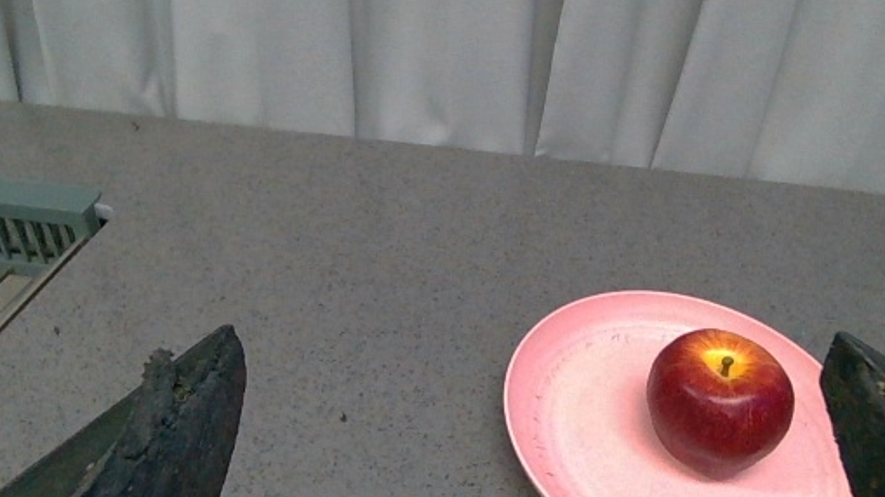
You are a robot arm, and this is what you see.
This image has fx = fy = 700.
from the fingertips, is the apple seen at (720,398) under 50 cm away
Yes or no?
yes
